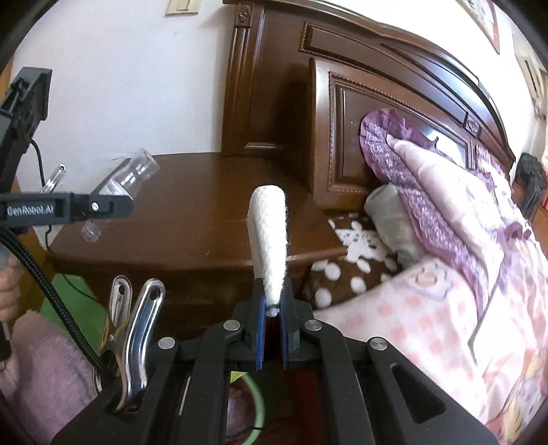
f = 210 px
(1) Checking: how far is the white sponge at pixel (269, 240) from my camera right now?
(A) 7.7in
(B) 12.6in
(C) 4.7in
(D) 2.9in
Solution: (C)
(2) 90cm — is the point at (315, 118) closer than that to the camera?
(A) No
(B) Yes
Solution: (B)
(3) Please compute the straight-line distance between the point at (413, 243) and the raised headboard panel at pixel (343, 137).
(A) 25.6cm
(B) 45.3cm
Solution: (A)
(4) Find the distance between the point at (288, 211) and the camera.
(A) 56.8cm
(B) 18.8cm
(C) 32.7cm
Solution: (C)
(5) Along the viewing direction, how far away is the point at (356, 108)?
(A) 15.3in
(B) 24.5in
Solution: (A)
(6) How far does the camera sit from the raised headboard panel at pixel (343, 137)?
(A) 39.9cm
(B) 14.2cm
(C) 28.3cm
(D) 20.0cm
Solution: (A)
